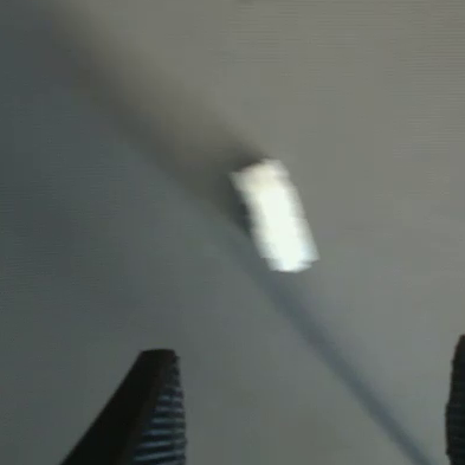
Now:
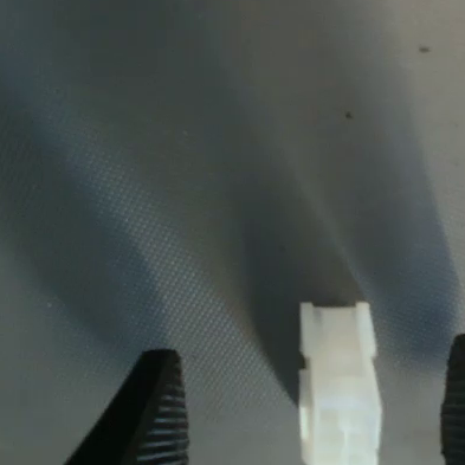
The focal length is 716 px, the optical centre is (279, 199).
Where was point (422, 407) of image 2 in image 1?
[327, 212]
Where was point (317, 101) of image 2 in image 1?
[186, 50]
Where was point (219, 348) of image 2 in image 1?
[194, 222]
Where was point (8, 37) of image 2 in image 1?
[10, 78]
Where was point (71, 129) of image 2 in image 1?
[61, 118]
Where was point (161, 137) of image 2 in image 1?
[111, 103]
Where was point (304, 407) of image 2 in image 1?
[255, 232]
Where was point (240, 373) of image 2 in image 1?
[213, 233]
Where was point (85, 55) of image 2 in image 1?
[54, 72]
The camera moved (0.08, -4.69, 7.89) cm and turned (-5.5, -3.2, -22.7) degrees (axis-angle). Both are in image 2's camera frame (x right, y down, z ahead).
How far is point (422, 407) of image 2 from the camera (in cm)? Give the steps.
Match in image 1: (327, 212)
Lens distortion: small
Without the rotation = (327, 212) rotated by (5.5, 3.2, 22.7) degrees = (371, 170)
Shift in y = 170 − 407 = -237 px
Pixels from centre = 170 − 199 = -29 px
Depth = (focal length × move down − pixels from centre × move ahead) ÷ shift = (716 × (-4.69) − (-29) × 7.89) ÷ (-237) = (-3358.04 − (-228.81)) ÷ (-237) = -3129.23 ÷ (-237) = 13.2 cm
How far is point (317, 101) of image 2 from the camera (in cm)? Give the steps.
Match in image 1: (186, 50)
Lens distortion: small
Without the rotation = (186, 50) rotated by (5.5, 3.2, 22.7) degrees = (303, -38)
Shift in y = -38 − 101 = -139 px
Pixels from centre = -38 − 199 = -237 px
Depth = (focal length × move down − pixels from centre × move ahead) ÷ shift = (716 × (-4.69) − (-237) × 7.89) ÷ (-139) = (-3358.04 − (-1869.93)) ÷ (-139) = -1488.11 ÷ (-139) = 10.7 cm
